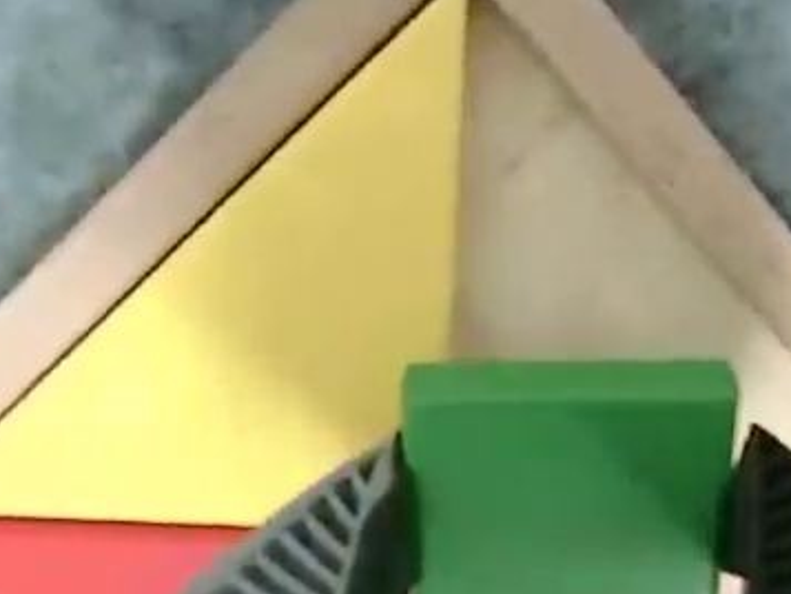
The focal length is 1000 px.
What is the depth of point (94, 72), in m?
0.118
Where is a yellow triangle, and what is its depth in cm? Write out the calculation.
Pixel: (255, 340)
Endpoints: (186, 239), (377, 436)
Apparent size = sqrt((377 - 186)**2 + (436 - 239)**2) = 274 px
Real size ~ 3.2 cm
Distance = focal length * real size / apparent size = 1000 * 3.2 / 274 = 11.7 cm
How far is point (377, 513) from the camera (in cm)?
10.6
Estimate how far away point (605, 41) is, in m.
0.109
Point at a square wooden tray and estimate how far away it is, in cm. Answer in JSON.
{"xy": [756, 253], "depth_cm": 11.8}
